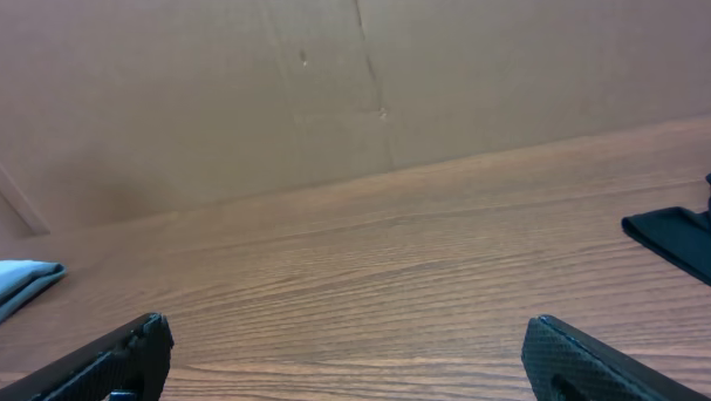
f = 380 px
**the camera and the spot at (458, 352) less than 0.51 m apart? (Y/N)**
Y

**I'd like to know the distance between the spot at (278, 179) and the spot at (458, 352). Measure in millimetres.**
477

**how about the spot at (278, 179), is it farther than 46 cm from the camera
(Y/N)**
Y

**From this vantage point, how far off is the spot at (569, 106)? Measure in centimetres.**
55.1

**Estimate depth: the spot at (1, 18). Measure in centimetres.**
63.0

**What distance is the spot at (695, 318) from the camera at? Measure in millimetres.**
272

